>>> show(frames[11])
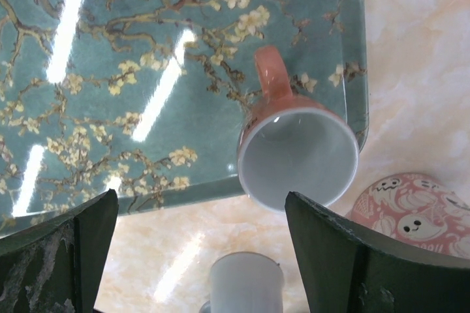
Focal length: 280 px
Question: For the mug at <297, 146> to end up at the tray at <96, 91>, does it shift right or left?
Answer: left

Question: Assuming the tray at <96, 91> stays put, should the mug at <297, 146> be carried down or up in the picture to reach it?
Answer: up

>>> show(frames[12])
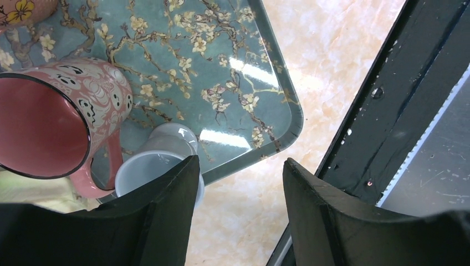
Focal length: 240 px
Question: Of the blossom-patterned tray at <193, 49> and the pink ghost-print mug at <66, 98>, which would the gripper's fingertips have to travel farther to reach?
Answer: the blossom-patterned tray

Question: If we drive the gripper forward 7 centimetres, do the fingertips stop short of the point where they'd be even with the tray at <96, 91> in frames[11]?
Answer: yes

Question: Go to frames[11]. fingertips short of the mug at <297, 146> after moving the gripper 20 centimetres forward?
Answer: no

